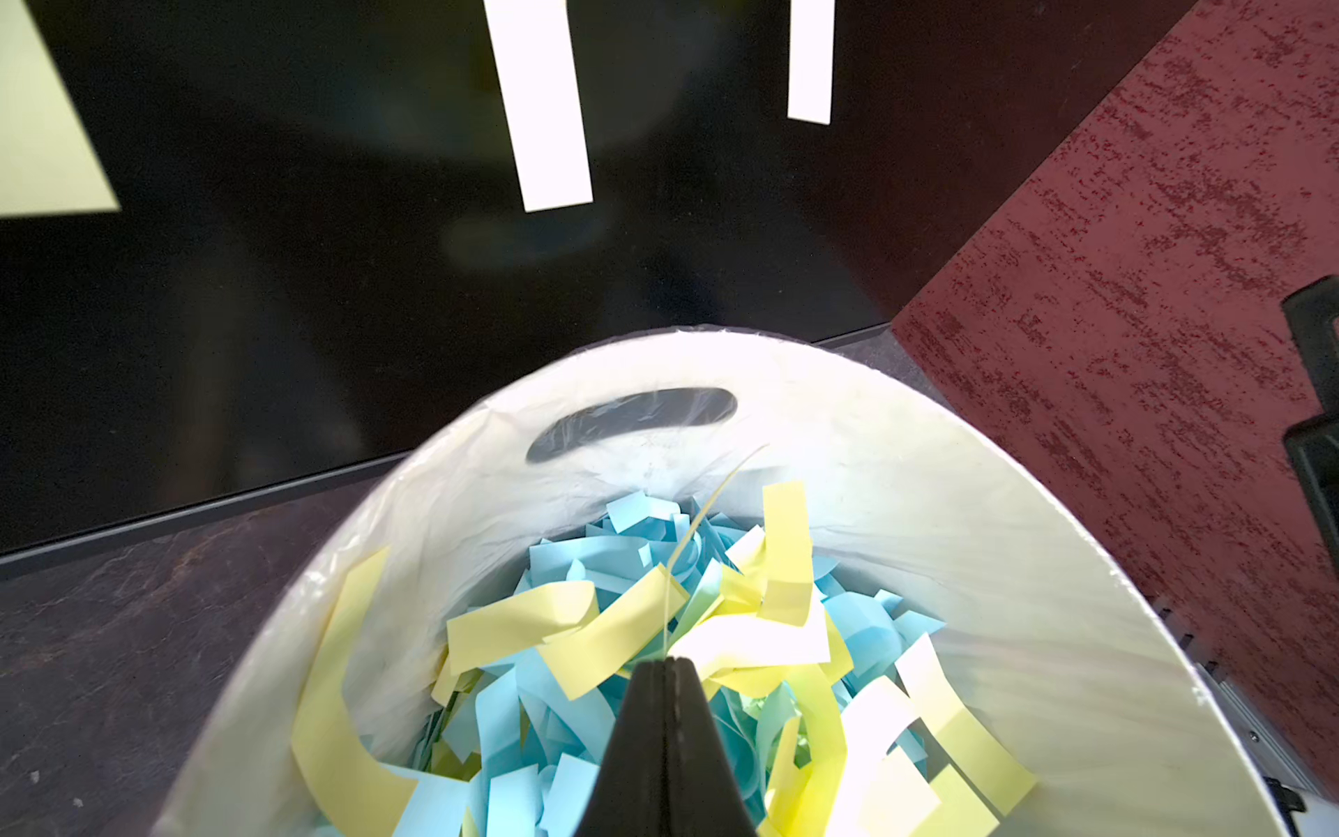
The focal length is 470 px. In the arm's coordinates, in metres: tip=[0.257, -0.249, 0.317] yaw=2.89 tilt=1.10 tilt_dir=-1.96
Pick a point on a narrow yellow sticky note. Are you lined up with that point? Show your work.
Narrow yellow sticky note: pixel (997, 774)
Spot straight below the gripper: (594, 719)
Offset right in the picture ≈ 0.160 m
Offset up in the picture ≈ -0.016 m
Picture right, in the arm's axes = (cos(yaw), sin(yaw)) = (cos(2.89), sin(2.89)) = (-0.969, 0.249)
Picture up, in the arm's axes = (-sin(yaw), cos(yaw)) = (-0.249, -0.969)
Move = offset right × picture right + offset up × picture up = 0.160 × (-0.969, 0.249) + (-0.016) × (-0.249, -0.969) = (-0.151, 0.055) m
Target = tip + move = (0.257, -0.249) + (-0.151, 0.055) = (0.106, -0.194) m
Distance to move = √((-0.151)² + 0.055²) = 0.161 m
Lined up (within 0.02 m)? 0.161 ≥ 0.02, so no
